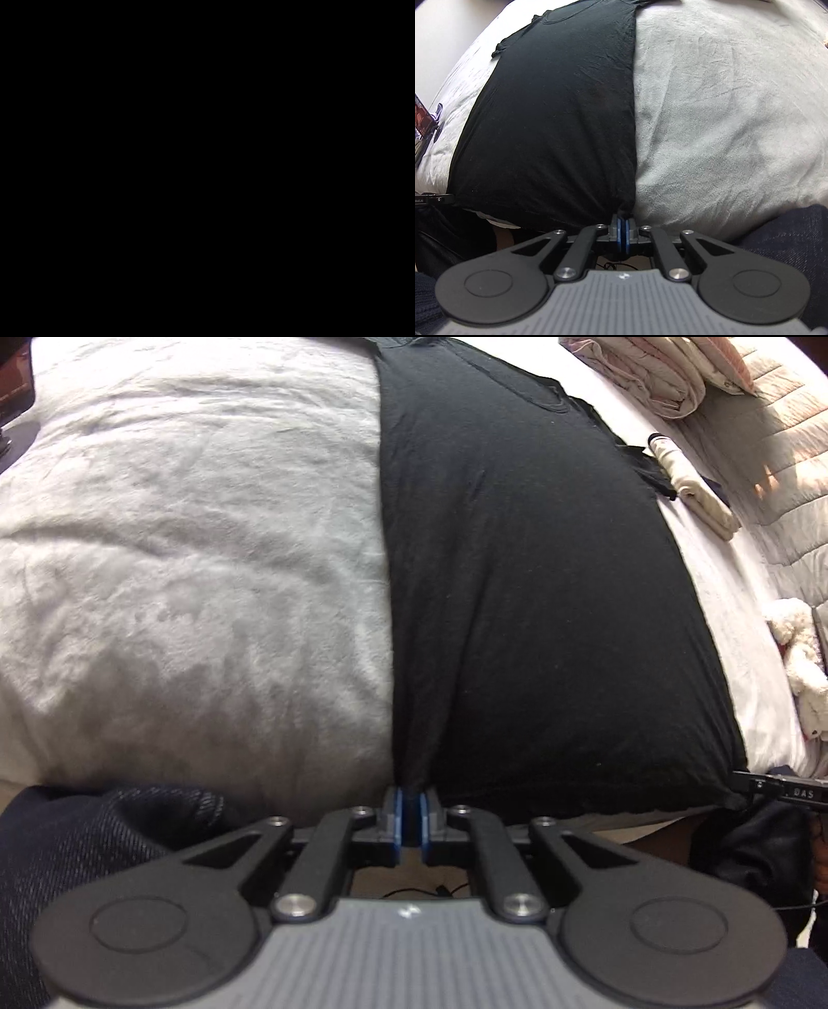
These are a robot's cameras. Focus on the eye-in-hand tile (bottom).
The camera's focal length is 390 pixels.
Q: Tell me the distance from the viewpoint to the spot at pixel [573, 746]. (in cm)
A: ~19.2 cm
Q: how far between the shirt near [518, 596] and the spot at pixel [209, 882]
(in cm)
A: ~20.4 cm
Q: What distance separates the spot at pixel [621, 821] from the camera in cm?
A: ~22.0 cm
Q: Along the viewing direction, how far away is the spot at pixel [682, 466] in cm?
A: ~45.8 cm
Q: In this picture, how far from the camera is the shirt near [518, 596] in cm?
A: ~21.0 cm
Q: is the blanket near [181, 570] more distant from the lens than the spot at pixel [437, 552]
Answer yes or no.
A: no
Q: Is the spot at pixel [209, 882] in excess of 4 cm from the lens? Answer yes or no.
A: yes
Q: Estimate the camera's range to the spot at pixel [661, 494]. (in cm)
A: ~42.9 cm
